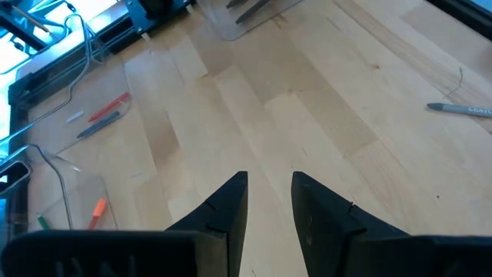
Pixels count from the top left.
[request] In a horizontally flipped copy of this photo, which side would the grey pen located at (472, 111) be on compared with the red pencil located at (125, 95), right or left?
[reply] left
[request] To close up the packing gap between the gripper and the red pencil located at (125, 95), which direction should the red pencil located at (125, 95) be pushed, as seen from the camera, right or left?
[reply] right
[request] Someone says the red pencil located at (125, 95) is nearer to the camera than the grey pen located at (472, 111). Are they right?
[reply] no
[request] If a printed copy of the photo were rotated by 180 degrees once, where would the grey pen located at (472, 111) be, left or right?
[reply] left
